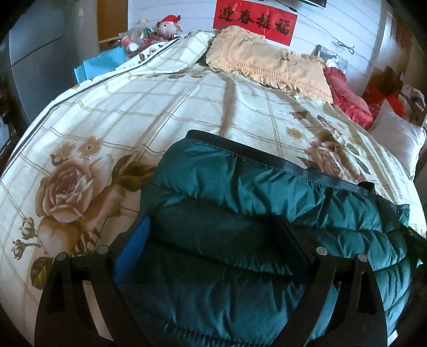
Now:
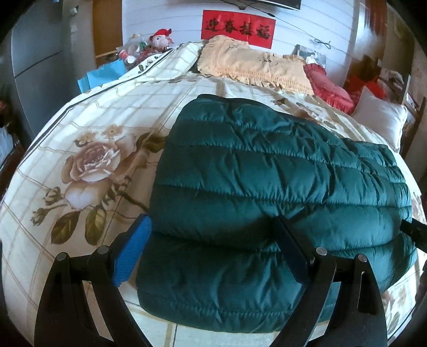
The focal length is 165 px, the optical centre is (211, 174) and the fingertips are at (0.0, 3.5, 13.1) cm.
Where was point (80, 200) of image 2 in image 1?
[52, 244]
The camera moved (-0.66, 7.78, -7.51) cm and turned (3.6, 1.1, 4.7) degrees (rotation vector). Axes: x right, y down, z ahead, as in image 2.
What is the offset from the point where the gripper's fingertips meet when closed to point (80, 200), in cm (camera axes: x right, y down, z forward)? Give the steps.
Match in image 1: (52, 244)
Lens distortion: too large to triangulate
Depth by eye ≈ 18.7 cm
Right of the camera ≈ -19.5 cm
Down from the camera ≈ 3.8 cm
Offset = (right, down, depth) − fingertips = (-19.5, 3.8, 18.7) − (0.0, 3.5, 13.1) = (-19.5, 0.3, 5.6) cm
Between the fingers? no
